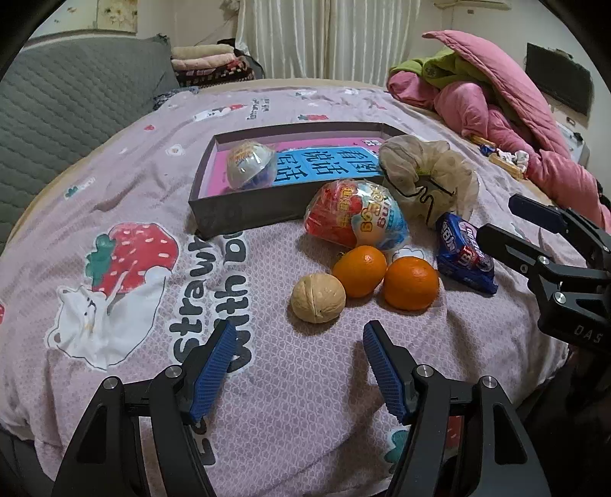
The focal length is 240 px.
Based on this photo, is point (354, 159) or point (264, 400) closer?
point (264, 400)

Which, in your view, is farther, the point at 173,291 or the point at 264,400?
the point at 173,291

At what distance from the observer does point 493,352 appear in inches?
4.58

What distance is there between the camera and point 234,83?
1197mm

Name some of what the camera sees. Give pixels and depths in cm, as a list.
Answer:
- walnut (317,297): 12.8 cm

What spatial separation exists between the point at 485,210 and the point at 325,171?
195mm

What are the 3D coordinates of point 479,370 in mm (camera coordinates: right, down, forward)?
(118, 72, 110)

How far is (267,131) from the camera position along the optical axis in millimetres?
337

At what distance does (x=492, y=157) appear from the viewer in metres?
0.37

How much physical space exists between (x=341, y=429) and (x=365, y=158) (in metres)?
0.31

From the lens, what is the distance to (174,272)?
0.520 feet

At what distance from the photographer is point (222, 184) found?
0.803 ft

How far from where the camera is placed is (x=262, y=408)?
10.5cm

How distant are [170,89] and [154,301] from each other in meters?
1.73

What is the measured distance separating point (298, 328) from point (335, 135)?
345 millimetres

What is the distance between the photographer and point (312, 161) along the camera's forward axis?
0.930ft

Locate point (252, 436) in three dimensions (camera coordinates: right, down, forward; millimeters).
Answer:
(-25, 90, 96)

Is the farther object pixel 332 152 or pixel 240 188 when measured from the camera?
pixel 332 152
